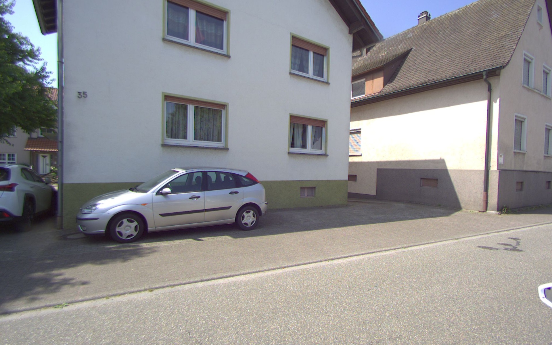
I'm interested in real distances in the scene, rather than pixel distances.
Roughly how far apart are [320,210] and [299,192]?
54.4 inches

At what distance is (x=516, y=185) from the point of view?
492 inches

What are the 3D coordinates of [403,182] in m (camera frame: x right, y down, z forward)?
(6.25, 0.40, 14.11)

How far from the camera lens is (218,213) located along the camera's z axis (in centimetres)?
650

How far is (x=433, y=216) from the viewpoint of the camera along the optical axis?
9297 millimetres

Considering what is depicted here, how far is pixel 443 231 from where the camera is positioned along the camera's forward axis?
24.8ft

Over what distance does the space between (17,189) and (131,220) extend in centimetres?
284

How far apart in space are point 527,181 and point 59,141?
17.7 metres

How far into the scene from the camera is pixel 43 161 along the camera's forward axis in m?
29.4

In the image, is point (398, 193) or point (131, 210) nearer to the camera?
point (131, 210)

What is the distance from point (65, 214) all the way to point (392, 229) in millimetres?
7988

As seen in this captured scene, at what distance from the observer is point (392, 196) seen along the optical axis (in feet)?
47.7

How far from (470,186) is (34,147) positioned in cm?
3656

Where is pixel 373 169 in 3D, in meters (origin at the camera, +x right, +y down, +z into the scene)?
(5.26, -0.26, 15.63)

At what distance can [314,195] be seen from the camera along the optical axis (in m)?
11.1

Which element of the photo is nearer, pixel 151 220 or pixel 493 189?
pixel 151 220

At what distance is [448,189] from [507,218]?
2.83 m

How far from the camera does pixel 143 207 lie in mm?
5636

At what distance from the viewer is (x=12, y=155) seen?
95.5ft

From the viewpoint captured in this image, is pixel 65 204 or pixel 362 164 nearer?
pixel 65 204

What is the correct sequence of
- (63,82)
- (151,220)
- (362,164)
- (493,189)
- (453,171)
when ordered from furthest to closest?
(362,164) → (453,171) → (493,189) → (63,82) → (151,220)

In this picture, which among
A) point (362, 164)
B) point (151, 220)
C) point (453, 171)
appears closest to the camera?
point (151, 220)

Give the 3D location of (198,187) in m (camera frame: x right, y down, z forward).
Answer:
(-1.75, 0.28, 6.25)
